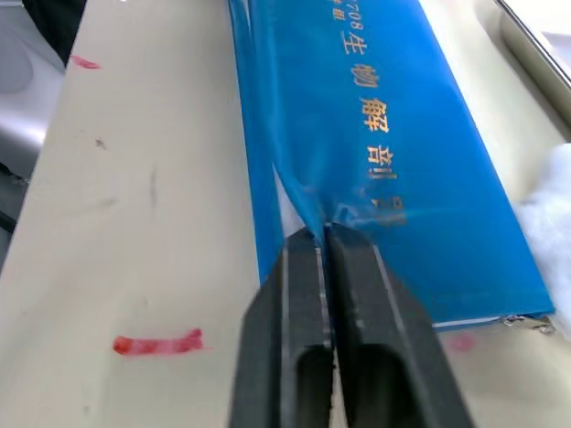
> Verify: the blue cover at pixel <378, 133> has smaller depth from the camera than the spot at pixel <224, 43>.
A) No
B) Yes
B) Yes
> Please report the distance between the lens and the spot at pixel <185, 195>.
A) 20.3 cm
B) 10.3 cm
B) 10.3 cm
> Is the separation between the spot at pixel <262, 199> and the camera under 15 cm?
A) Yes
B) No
A) Yes
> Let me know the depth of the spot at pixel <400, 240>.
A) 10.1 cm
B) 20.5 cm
A) 10.1 cm
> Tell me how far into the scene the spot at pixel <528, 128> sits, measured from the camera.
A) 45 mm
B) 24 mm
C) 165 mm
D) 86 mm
C) 165 mm
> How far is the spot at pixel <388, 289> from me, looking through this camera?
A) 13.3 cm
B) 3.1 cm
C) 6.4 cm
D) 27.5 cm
C) 6.4 cm
